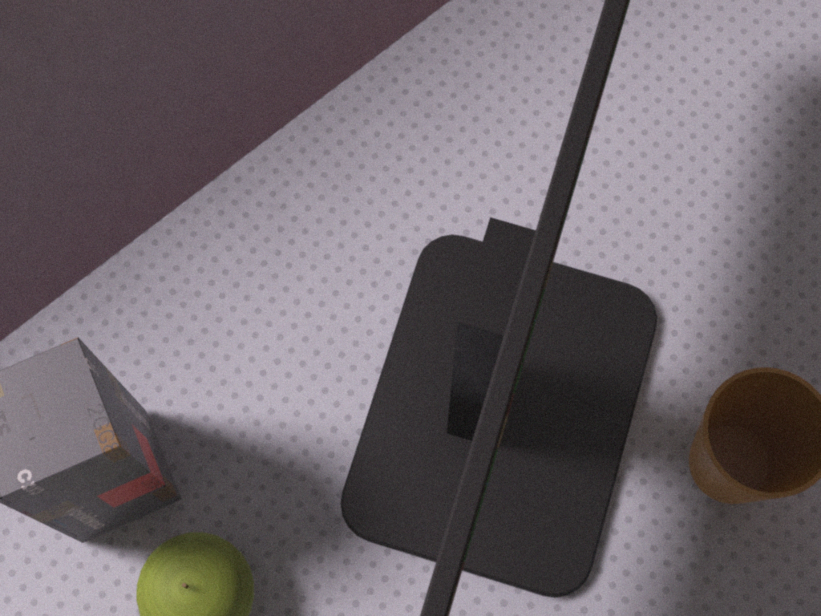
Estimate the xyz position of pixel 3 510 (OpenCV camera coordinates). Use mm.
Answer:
(-270, 134, 890)

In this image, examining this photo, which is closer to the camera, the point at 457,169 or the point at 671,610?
the point at 671,610

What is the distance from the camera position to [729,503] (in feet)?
2.897

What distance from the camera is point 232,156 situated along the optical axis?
153.7cm

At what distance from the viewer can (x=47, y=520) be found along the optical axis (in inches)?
31.02

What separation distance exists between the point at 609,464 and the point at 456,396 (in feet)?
0.513

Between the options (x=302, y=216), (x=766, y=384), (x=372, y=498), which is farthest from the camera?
(x=302, y=216)

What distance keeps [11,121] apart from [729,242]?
62.3cm

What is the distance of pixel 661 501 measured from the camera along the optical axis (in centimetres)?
88.9

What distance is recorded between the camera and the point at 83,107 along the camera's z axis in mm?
1229

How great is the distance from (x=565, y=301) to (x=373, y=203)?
15.3 centimetres

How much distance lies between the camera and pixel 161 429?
0.905 meters

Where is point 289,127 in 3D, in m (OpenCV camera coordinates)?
(-0.088, -0.130, 0.967)

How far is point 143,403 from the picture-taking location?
910mm

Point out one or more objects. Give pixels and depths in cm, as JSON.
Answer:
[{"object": "monitor", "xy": [549, 407], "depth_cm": 89.7}]

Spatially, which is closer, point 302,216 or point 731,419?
point 731,419

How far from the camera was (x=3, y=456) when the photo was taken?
708mm

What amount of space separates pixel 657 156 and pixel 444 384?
22.9cm
